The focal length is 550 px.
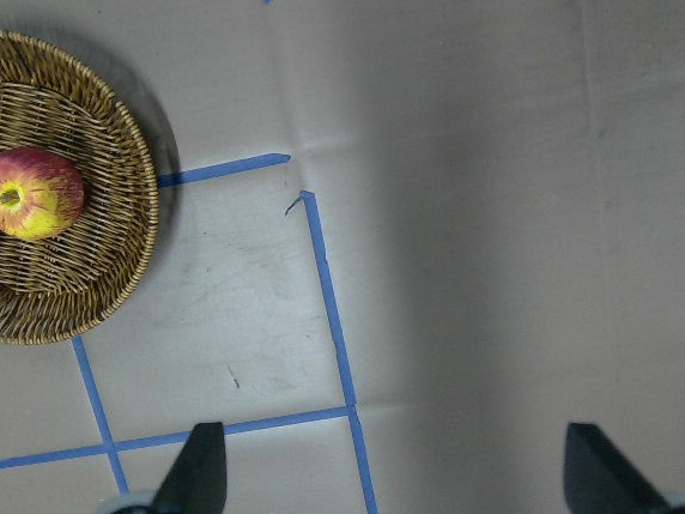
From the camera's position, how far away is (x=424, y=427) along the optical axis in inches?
20.08

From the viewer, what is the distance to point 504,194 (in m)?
0.462

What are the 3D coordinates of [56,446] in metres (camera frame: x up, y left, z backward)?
(-0.182, 0.274, -0.529)

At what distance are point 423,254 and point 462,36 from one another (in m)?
0.178

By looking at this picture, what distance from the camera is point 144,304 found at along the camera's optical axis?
49.5 centimetres

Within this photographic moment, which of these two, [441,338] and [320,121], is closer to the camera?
[320,121]

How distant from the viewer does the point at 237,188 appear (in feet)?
1.541

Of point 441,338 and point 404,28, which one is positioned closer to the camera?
point 404,28

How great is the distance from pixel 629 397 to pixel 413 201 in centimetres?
26.3

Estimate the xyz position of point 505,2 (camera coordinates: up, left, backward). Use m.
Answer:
(0.198, -0.127, -0.431)

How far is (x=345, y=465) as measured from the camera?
52.2cm

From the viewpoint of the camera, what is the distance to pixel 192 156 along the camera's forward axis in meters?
0.465

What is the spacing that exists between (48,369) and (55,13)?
1.022ft

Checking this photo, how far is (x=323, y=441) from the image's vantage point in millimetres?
517

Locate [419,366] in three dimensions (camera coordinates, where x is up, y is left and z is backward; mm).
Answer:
(-98, -69, -498)

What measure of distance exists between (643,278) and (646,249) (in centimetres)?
2.5

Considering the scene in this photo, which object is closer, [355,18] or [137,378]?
[355,18]

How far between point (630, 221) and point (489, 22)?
0.201 m

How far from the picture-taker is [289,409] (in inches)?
20.13

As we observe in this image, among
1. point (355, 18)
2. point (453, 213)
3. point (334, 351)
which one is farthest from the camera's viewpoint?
point (334, 351)

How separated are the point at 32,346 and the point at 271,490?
0.259 m

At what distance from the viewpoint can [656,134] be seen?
0.448 metres

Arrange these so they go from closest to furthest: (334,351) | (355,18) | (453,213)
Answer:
(355,18)
(453,213)
(334,351)
